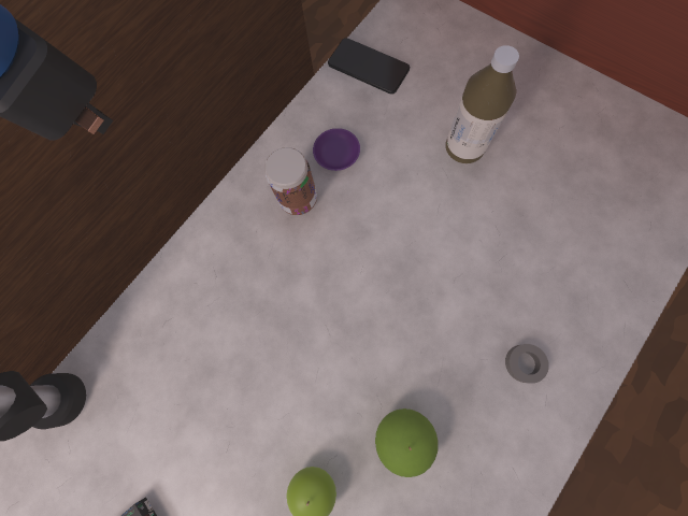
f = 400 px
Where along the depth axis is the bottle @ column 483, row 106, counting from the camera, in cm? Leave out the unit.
54.2
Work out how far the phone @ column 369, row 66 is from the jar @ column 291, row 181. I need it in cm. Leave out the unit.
32.6
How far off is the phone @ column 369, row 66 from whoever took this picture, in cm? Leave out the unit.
73.7
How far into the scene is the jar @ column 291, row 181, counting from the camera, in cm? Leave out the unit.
56.4
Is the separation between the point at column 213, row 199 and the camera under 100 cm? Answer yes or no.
Yes
